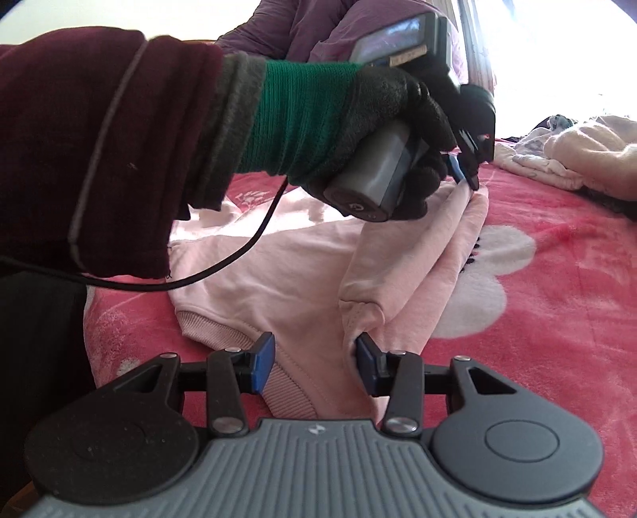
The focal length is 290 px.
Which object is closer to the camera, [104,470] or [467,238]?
[104,470]

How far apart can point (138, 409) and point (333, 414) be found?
10.5 centimetres

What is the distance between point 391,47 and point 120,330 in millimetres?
313

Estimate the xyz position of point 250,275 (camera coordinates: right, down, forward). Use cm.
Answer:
(-5.5, 0.6, 25.3)

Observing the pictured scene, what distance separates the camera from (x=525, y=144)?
490 mm

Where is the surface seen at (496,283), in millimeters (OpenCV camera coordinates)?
(146, 12, 205)

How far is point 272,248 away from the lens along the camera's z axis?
28.7cm

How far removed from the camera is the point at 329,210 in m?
0.348

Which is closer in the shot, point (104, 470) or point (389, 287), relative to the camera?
point (104, 470)

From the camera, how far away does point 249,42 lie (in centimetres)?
70.2

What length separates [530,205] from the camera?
0.310m

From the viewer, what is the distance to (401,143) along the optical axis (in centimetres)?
15.4

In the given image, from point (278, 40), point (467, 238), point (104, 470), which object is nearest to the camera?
point (104, 470)

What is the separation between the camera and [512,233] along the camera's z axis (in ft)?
0.850

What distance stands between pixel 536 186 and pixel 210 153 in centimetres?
47.3

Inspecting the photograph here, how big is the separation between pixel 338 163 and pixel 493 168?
466 mm

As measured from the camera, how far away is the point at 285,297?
22.2cm
